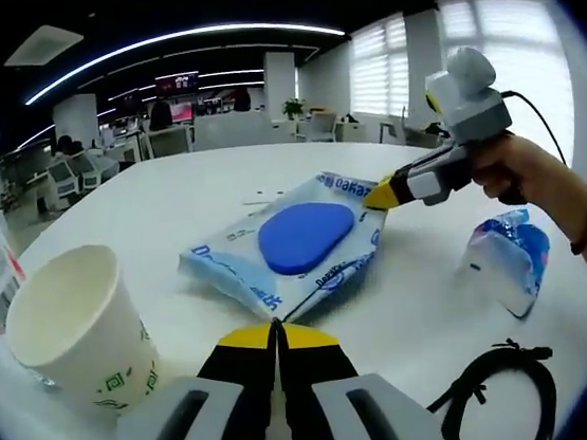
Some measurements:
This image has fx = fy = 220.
Looking at this photo, is the smooth rounded blue lid located at (x=306, y=236) or the white table located at (x=202, y=196) farther from where the picture was taken? Format: JSON
Answer:
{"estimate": "white table"}
How far back from the lens is the spot at (x=362, y=107), in cm? Format: JSON
Answer:
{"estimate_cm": 382.8}
Compare the depth of the spot at (x=466, y=161) and the spot at (x=469, y=193); which is closer to the camera? Format: JSON
Answer:
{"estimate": "spot at (x=466, y=161)"}
Distance of the spot at (x=166, y=324) from the lens, in cm? Format: JSON
Answer:
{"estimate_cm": 13.5}
Need depth of the spot at (x=106, y=330) from the camera. I need it in cm. Format: JSON
Answer:
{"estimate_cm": 4.9}
Tell me the distance from the viewpoint to the spot at (x=282, y=190). I need it in cm. Format: JSON
Answer:
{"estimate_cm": 37.7}
